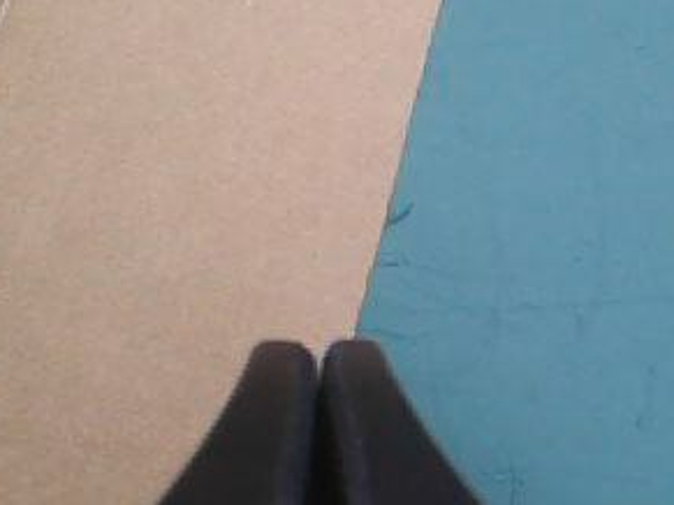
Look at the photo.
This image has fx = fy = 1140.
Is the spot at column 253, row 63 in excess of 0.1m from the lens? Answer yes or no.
Yes.
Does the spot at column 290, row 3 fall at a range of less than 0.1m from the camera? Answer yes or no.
No.
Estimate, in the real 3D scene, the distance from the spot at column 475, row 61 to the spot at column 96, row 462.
0.120m.
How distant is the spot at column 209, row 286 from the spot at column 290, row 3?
0.067m.
